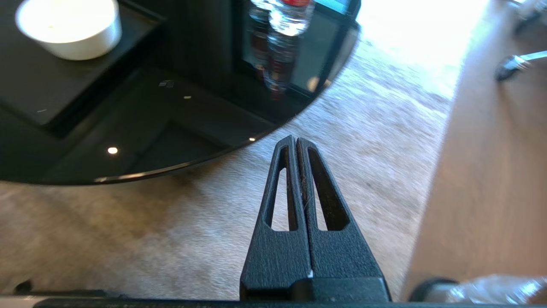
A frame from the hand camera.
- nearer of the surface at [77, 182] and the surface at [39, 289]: The surface at [77, 182].
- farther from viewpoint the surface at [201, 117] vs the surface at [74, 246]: The surface at [74, 246].
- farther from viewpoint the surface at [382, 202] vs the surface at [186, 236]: The surface at [382, 202].
